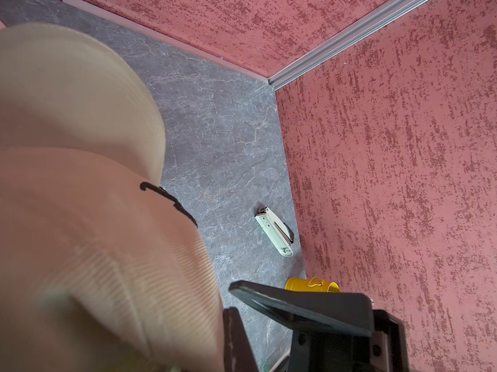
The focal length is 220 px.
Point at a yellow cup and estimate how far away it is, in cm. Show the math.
Location: (316, 284)
Edges: (286, 283), (337, 285)
Apparent size = √((337 − 286)² + (285 − 283)²) = 51 px
Physical size ≈ 12.8 cm
Depth = focal length × physical size ÷ apparent size = 220 × 12.8 ÷ 51 = 55.2 cm
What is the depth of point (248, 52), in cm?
59.0
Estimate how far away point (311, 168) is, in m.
0.698
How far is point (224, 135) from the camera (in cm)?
53.2
